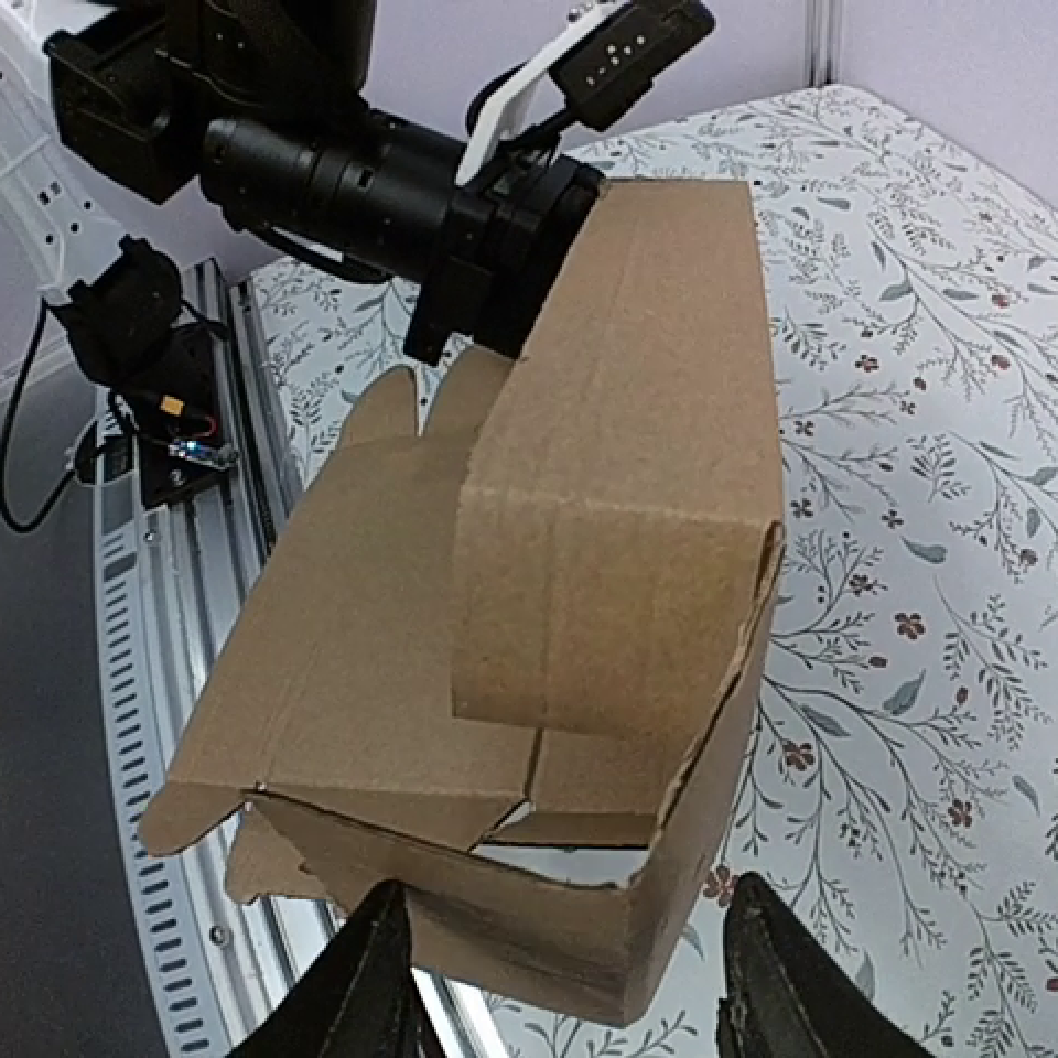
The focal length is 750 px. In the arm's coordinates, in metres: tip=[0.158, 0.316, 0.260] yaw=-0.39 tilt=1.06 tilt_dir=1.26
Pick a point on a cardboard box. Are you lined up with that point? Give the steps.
Cardboard box: pixel (468, 545)
Where the gripper would land, going straight down: (641, 966)
Error right in the picture ≈ -0.012 m
Error up in the picture ≈ 0.052 m
Picture right, in the arm's axes = (cos(yaw), sin(yaw)) = (cos(-0.39), sin(-0.39)) = (0.925, -0.380)
Picture up, in the arm's axes = (-sin(yaw), cos(yaw)) = (0.380, 0.925)
Move = error right × picture right + error up × picture up = -0.012 × (0.925, -0.380) + 0.052 × (0.380, 0.925) = (0.009, 0.053) m
Goal = tip + move = (0.158, 0.316) + (0.009, 0.053) = (0.167, 0.369) m
Distance to move = √(0.009² + 0.053²) = 0.054 m
Lined up (within 0.02 m)? 0.054 ≥ 0.02, so no
